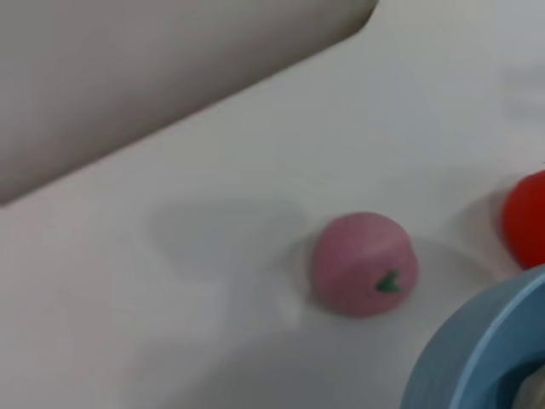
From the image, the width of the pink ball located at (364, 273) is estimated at 0.06m.
